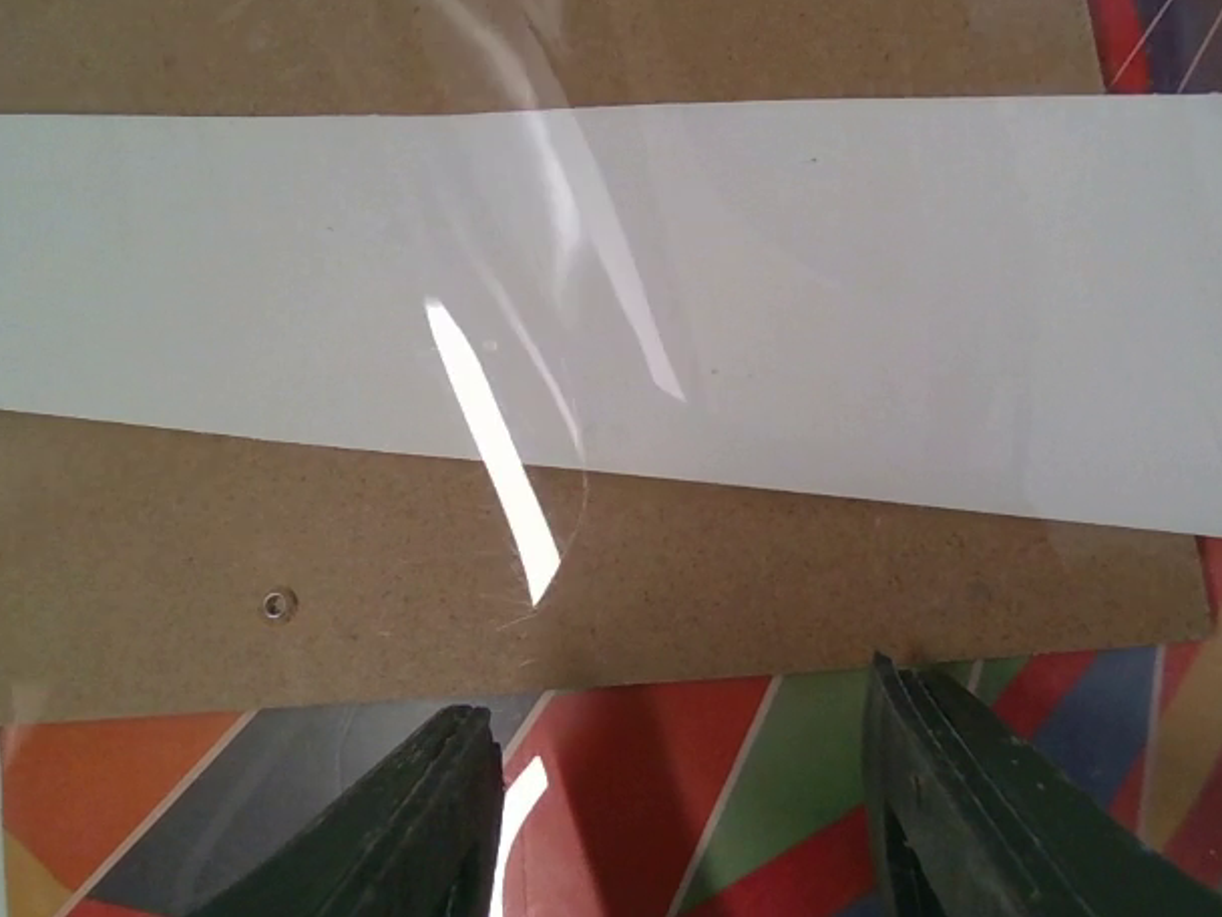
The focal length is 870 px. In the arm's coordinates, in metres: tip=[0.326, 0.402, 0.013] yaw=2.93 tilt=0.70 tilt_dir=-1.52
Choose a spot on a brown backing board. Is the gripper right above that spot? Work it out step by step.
Brown backing board: at (51, 554)
Where the gripper would land: (695, 747)
Gap right in the picture ≈ -0.098 m
Gap up in the picture ≈ 0.025 m
Picture right, in the arm's axes = (cos(yaw), sin(yaw)) = (cos(2.93), sin(2.93)) = (-0.978, 0.210)
Picture up, in the arm's axes = (-sin(yaw), cos(yaw)) = (-0.210, -0.978)
Move = gap right × picture right + gap up × picture up = -0.098 × (-0.978, 0.210) + 0.025 × (-0.210, -0.978) = (0.091, -0.045) m
Target = tip + move = (0.326, 0.402) + (0.091, -0.045) = (0.417, 0.357) m
Distance to move = √(0.091² + (-0.045)²) = 0.102 m
Lined up (within 0.02 m)? 0.102 ≥ 0.02, so no
